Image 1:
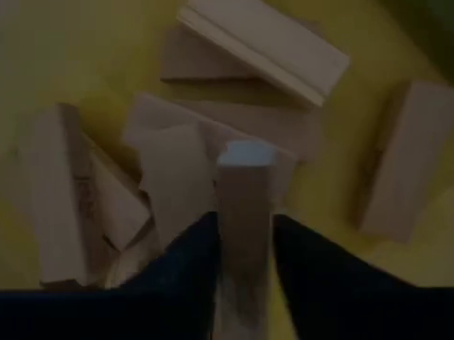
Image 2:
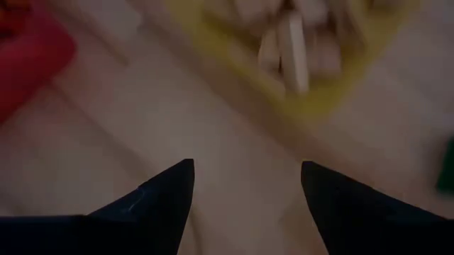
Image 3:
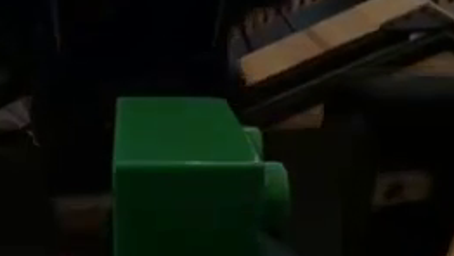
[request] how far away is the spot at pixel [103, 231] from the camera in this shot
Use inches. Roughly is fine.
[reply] Roughly 6 in from the viewpoint.
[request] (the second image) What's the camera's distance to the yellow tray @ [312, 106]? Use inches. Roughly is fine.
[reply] Roughly 10 in.
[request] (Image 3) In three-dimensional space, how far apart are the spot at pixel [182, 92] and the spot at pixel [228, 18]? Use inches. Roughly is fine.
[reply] Close to 1 in.
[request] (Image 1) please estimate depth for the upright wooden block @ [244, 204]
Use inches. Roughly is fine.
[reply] Maybe 3 in.
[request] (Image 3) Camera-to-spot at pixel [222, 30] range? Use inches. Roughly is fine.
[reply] About 6 in from the camera.
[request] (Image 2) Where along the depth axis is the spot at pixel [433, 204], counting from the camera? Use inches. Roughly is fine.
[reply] Estimated at 9 in.
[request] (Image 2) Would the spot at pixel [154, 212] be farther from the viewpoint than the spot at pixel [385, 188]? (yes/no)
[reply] No
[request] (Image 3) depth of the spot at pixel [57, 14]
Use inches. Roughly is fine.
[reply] 5 in or so.
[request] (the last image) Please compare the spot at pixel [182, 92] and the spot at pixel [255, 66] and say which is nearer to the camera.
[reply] The closer one is the spot at pixel [182, 92].
